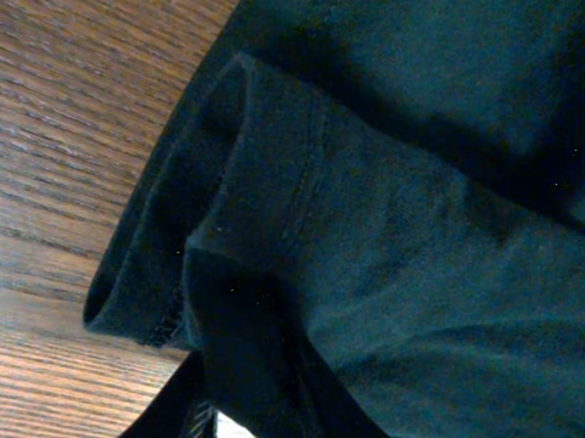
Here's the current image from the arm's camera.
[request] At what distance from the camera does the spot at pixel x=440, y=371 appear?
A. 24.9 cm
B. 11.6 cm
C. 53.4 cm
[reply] B
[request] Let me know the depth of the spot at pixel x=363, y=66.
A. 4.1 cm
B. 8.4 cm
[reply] B
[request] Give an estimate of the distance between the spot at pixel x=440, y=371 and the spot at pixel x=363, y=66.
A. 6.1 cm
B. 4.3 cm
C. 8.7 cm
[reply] C
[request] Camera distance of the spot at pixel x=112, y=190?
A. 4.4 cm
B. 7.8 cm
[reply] B
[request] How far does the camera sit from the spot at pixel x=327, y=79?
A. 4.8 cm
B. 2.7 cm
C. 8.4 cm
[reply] C
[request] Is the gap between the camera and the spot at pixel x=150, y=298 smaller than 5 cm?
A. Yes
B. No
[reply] B
